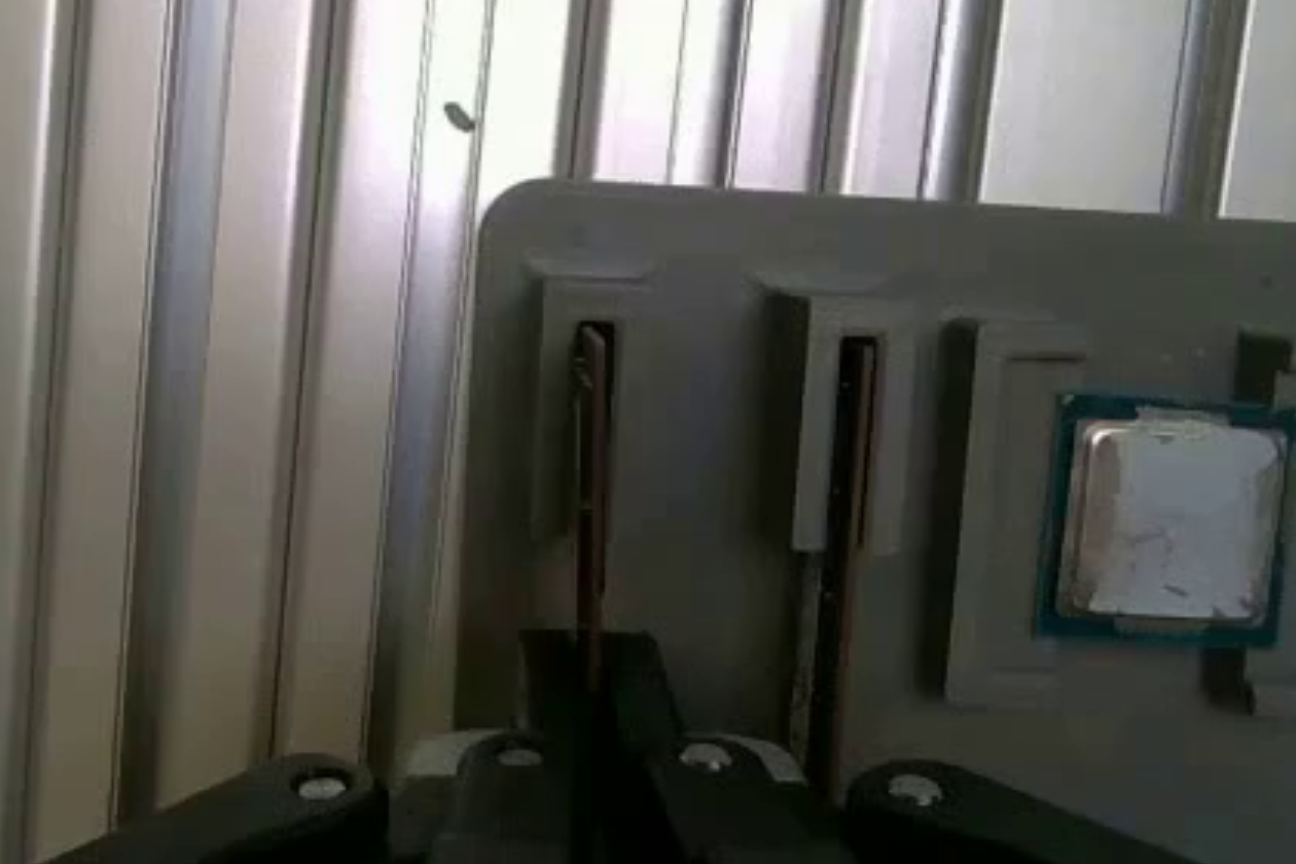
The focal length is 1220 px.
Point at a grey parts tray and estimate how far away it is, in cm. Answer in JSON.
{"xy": [847, 368], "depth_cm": 16.9}
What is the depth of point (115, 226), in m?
0.19
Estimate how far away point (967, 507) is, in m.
0.18
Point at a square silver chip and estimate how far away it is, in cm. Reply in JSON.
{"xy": [1177, 492], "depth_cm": 17.7}
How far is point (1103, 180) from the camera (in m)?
0.19
